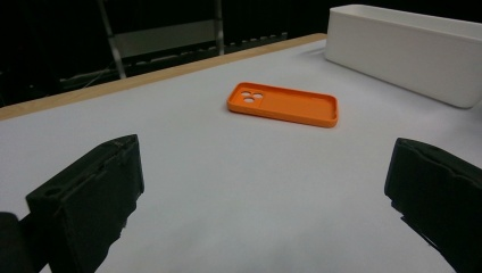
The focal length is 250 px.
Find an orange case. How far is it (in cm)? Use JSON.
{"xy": [275, 102], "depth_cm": 36.8}
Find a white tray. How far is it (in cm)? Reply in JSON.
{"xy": [414, 49], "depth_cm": 37.0}
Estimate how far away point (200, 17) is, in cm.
179.7
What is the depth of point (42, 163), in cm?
26.7
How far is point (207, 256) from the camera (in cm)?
18.6
